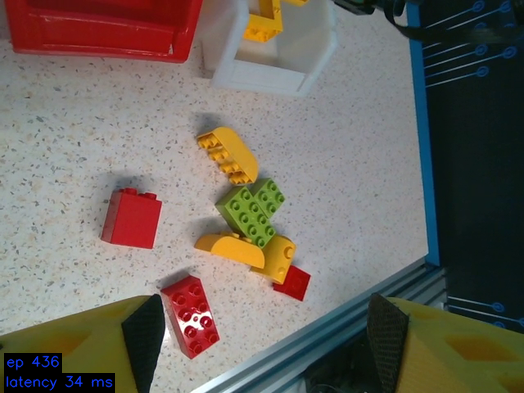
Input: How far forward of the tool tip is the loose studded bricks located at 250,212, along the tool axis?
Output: 21.0 cm
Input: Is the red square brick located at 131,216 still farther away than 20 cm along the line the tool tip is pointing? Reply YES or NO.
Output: NO
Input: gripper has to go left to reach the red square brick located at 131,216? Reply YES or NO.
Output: YES
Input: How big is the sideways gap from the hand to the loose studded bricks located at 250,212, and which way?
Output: left by 1.6 cm
